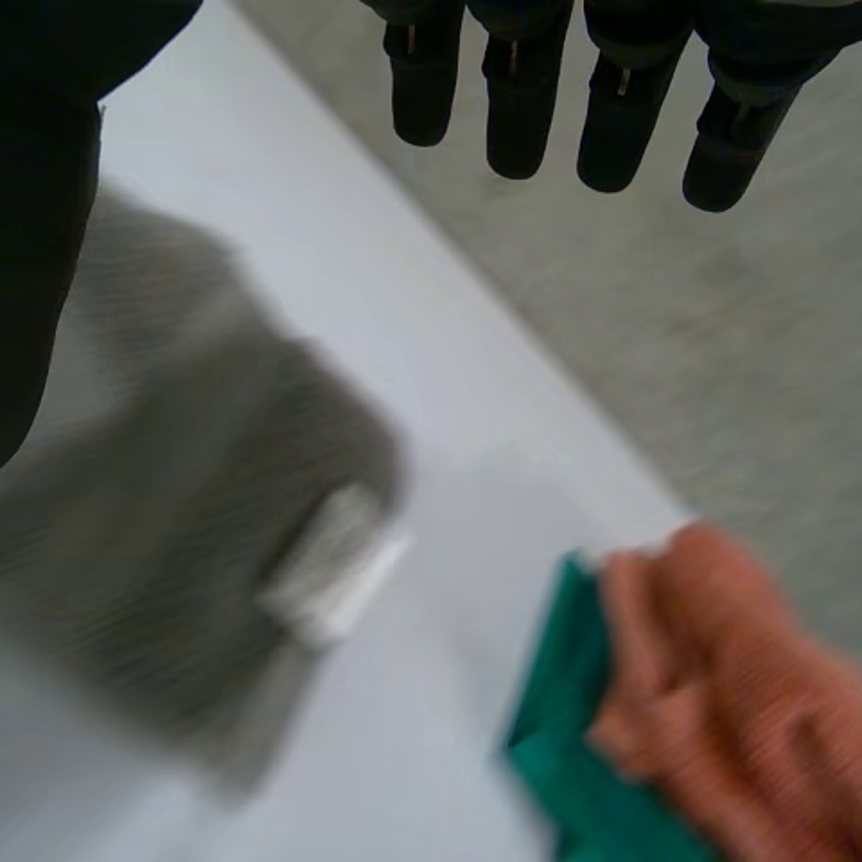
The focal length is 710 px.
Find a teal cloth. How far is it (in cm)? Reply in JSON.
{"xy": [573, 719], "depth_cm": 28.5}
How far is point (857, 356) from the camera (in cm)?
56.5
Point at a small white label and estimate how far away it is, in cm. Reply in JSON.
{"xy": [336, 566], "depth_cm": 30.0}
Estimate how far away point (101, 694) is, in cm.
20.5
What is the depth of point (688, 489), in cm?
65.7
